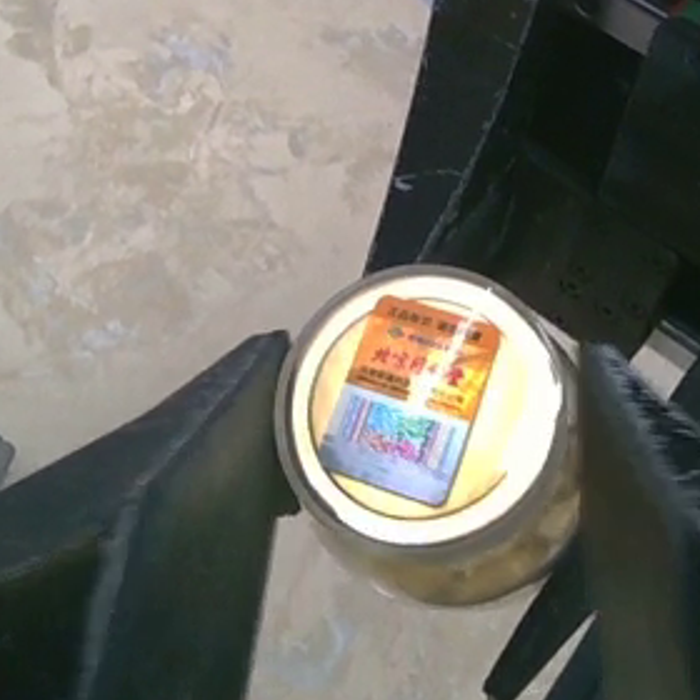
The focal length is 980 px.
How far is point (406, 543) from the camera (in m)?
0.123
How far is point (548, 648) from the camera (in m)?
0.178
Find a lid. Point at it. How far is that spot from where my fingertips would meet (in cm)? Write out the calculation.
Where the fingertips would meet: at (429, 379), depth ≈ 14.8 cm
Lid: at (426, 391), depth ≈ 13.0 cm
Ahead = object depth − fingertip depth = 13.0 − 14.8 = -1.8 cm
Right of the fingertips ≈ 0.1 cm
Down from the fingertips ≈ -0.1 cm
Distance = √(ahead² + right² + down²) = √((-1.8)² + 0.1² + (-0.1)²) = 1.8 cm
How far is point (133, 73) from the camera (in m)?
0.487
